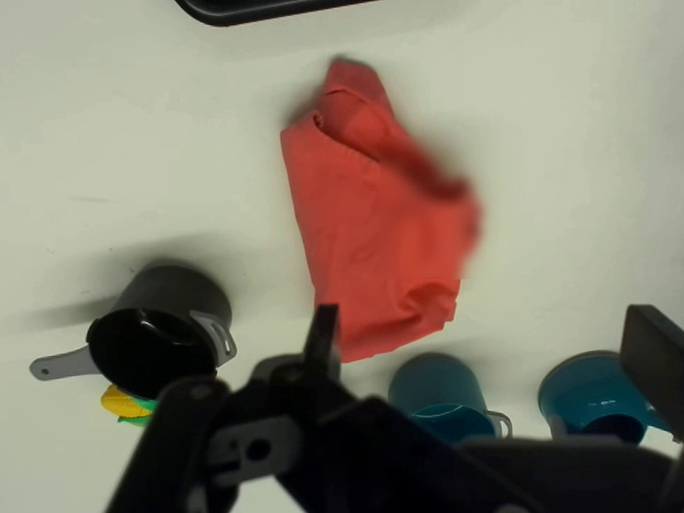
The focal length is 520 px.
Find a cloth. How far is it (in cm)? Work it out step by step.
Pixel: (374, 235)
Edge pixels: (354, 61), (416, 340)
Size in the image = √((416 - 354)² + (340 - 61)²) = 286 px
Physical size ≈ 24.4 cm
Distance = focal length · physical size / size in the image = 520 · 24.4 / 286 = 44.4 cm
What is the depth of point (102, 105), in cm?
43.9
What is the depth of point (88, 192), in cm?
47.9
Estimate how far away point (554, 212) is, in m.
0.514
